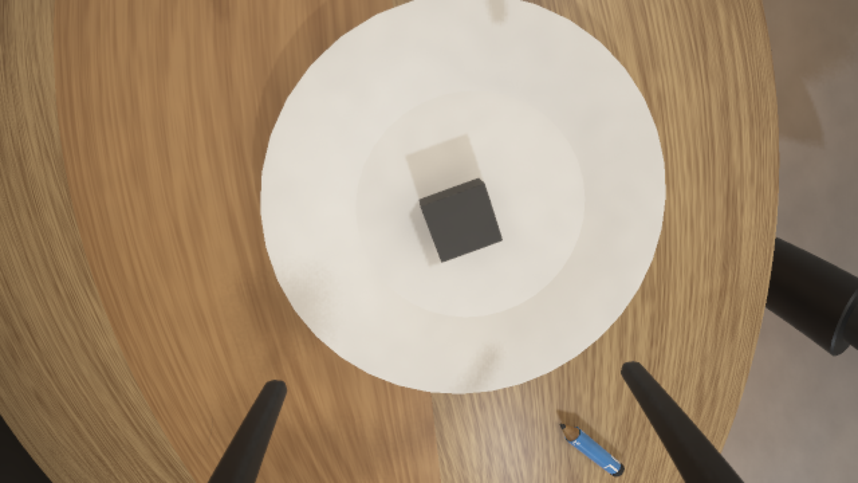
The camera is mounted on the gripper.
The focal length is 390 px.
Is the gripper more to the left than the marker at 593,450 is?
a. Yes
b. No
a
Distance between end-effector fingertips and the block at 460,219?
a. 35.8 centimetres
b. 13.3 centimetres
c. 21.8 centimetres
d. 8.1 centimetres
d
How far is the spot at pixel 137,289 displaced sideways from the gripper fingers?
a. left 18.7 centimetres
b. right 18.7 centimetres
a
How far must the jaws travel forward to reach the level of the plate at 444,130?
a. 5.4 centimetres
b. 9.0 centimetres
b
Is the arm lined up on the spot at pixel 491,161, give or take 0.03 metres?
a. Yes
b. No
b
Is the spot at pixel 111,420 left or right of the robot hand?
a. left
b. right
a
